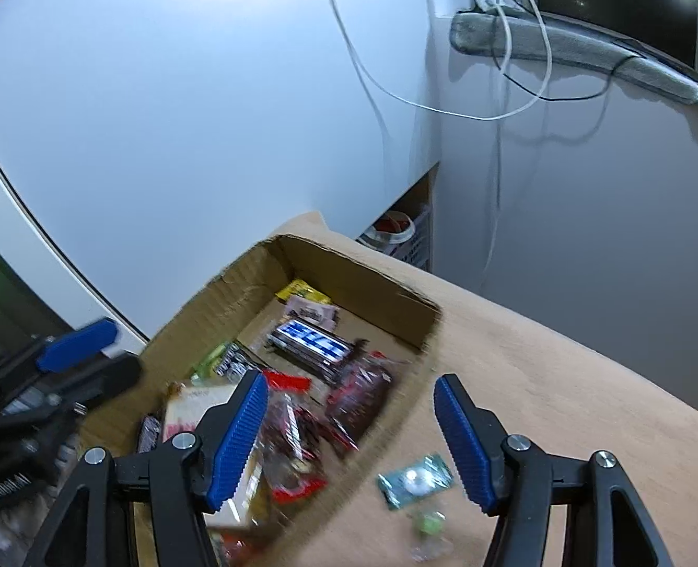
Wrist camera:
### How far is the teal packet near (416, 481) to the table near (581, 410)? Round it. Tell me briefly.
Best guess: 13 cm.

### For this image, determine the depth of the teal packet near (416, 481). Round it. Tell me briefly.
It's roughly 17 cm from the lens.

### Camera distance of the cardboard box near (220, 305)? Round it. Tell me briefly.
Depth: 25 cm.

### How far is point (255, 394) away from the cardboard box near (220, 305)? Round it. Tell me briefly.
Best guess: 17 cm.

